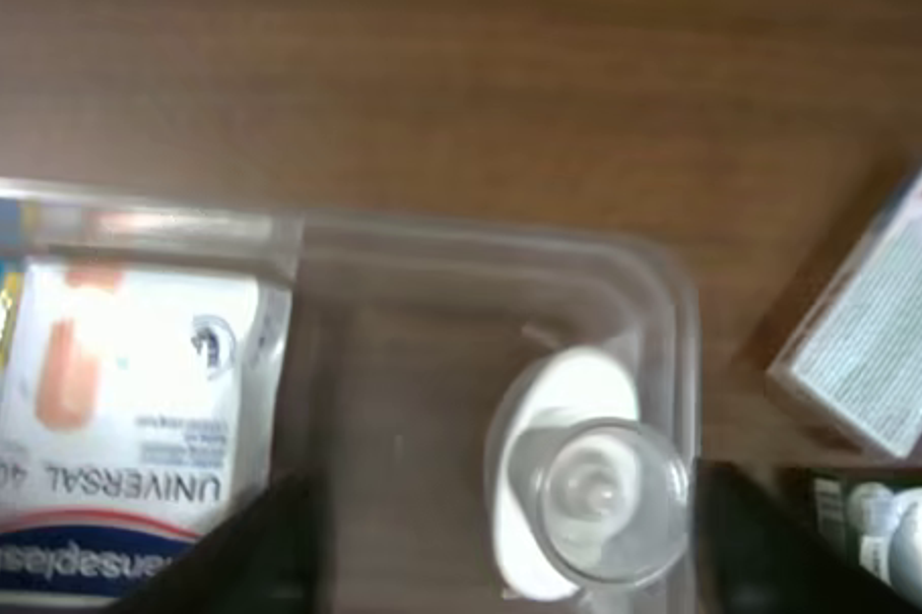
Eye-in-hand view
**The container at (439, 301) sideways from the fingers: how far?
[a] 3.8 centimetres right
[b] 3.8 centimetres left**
b

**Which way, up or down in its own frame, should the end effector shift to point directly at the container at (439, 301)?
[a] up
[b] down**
b

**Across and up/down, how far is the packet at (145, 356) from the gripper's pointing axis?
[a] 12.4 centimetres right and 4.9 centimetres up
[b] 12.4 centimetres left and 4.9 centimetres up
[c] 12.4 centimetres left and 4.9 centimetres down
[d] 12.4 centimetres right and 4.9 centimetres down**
c

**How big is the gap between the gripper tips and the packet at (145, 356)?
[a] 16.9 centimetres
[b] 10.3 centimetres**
a

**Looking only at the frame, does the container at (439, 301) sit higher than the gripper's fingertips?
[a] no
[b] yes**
b

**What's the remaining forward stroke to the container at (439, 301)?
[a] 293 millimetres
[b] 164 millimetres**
b

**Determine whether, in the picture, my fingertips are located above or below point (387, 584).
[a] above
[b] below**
a

